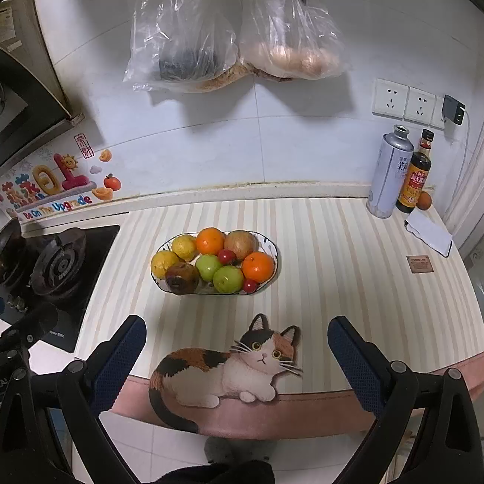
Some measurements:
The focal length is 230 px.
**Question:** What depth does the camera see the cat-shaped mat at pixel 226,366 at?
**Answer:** Depth: 37.2 cm.

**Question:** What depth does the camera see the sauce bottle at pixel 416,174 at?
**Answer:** Depth: 42.1 cm.

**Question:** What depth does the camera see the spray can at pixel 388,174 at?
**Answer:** Depth: 42.1 cm.

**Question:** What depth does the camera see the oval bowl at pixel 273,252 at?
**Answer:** Depth: 47.5 cm.

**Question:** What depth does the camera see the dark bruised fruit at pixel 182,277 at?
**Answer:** Depth: 40.7 cm.

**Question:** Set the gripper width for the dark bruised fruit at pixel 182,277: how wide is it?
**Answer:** Approximately 6.5 cm.

